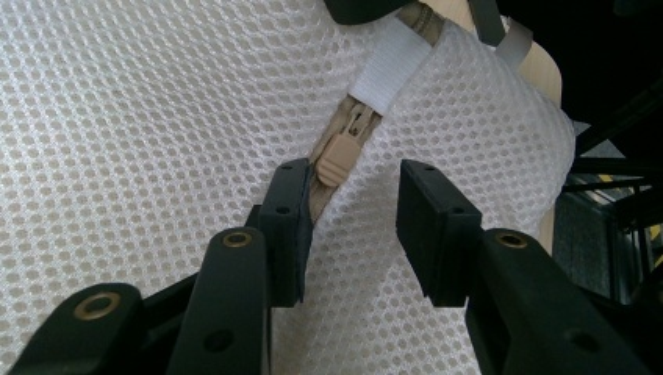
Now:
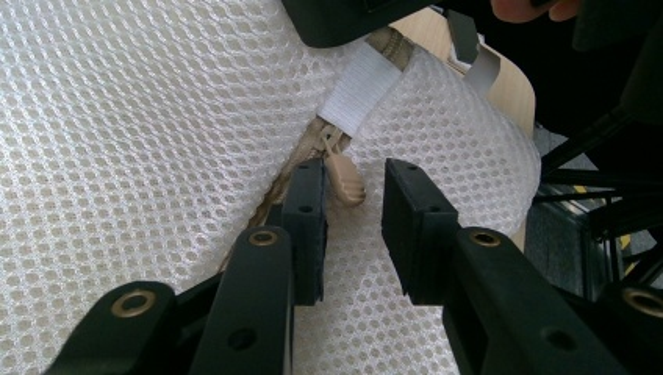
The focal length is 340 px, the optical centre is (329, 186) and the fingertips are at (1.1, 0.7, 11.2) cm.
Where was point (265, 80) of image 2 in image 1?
[297, 59]
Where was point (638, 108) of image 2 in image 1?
out of view
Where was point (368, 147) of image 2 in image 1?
[399, 125]
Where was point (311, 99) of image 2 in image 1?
[343, 77]
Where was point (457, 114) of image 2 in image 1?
[489, 89]
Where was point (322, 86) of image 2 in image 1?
[353, 64]
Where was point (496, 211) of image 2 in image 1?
[530, 188]
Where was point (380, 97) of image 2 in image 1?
[411, 73]
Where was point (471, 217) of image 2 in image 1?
[504, 194]
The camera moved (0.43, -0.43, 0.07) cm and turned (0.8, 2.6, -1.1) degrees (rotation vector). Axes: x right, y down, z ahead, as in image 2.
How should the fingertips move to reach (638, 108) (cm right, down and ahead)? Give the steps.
Match in image 1: out of view, so can't triangulate
Depth by eye ~ 12.5 cm
Right of the camera = (x - centre x) * depth / focal length = (638 - 329) * 12.5 / 340 = 11.4 cm
Down from the camera = (y - centre y) * depth / focal length = (108 - 186) * 12.5 / 340 = -2.9 cm
Offset = (right, down, depth) - fingertips = (11.4, -2.9, 12.5) - (1.1, 0.7, 11.2) = (10.3, -3.6, 1.3) cm
Between the fingers? no
